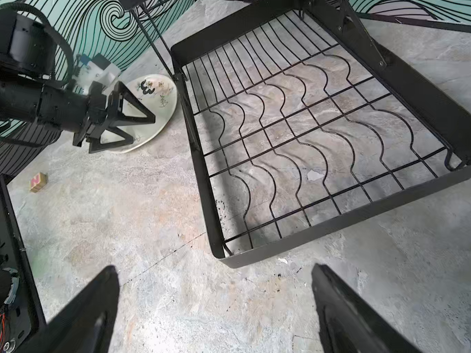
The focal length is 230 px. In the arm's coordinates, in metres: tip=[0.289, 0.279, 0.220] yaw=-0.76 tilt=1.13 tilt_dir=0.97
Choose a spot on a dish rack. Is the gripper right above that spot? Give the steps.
Dish rack: at (410, 91)
Spot straight below the gripper: (273, 308)
Gap right in the image ≈ 0.197 m
Gap up in the image ≈ 0.193 m
Image right, in the arm's axes = (cos(yaw), sin(yaw)) = (cos(-0.76), sin(-0.76)) = (0.725, -0.689)
Image up, in the arm's axes = (-sin(yaw), cos(yaw)) = (0.689, 0.725)
Move = gap right · image right + gap up · image up = 0.197 · (0.725, -0.689) + 0.193 · (0.689, 0.725) = (0.276, 0.004) m
Target = tip + move = (0.289, 0.279) + (0.276, 0.004) = (0.565, 0.283) m
Distance to move = √(0.276² + 0.004²) = 0.276 m
Lined up (within 0.02 m)? 0.276 ≥ 0.02, so no
